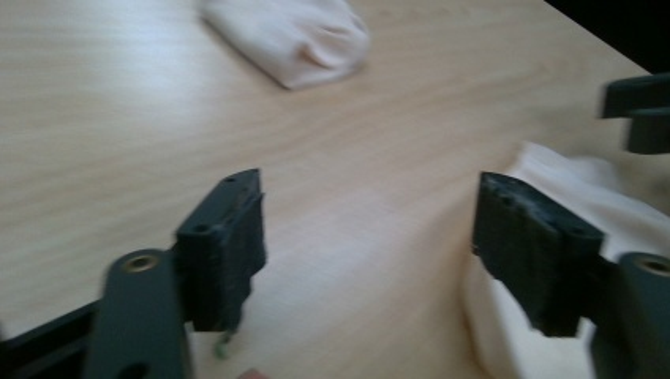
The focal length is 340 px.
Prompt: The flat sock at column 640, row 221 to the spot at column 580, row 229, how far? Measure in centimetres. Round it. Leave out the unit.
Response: 18

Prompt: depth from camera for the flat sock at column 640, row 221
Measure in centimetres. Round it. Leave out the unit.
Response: 19

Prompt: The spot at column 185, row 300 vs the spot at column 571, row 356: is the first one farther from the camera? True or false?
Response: false

